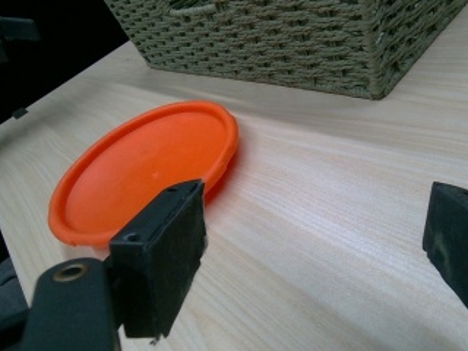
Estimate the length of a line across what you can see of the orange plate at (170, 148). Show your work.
Real size ~ 14.9 cm
Opposite edges: (48, 220), (235, 120)
Apparent size = sqrt((235 - 48)**2 + (220 - 120)**2) = 212 px
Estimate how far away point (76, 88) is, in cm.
52.7
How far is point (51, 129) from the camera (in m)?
0.433
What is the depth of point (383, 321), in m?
0.128
